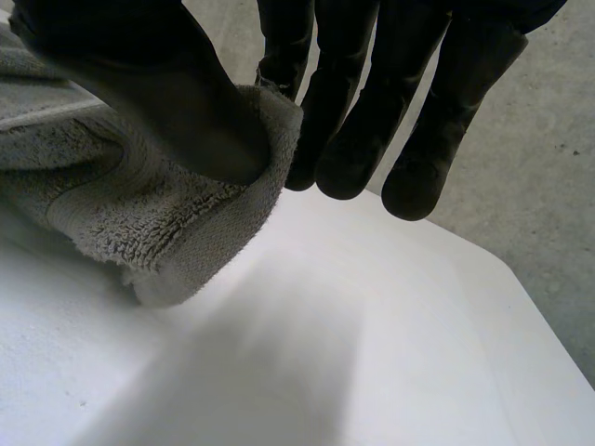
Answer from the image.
### Judging by depth only, is pixel [549, 235] nearer to the viewer than pixel [72, 380]? Answer in JSON.
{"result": false}

### Judging by depth only, is pixel [464, 140] nearer to the viewer than pixel [122, 423]? Answer in JSON.
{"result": false}

### Judging by depth only, is pixel [380, 223] nearer to the viewer than pixel [568, 374]? Answer in JSON.
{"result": false}

### Let me check the distance from pixel [72, 380] to pixel [464, 140]. (in inches) Answer in JSON.
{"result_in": 25.4}

### What distance is pixel [545, 76] from the camera at? (in inches) Answer in JSON.
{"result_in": 22.4}

### Please estimate how far pixel [122, 423] lies from pixel [568, 374]. (in inches) Answer in JSON.
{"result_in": 16.4}

### Find the distance between pixel [545, 76] and pixel [380, 223]. (in inches) Answer in JSON.
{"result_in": 14.1}

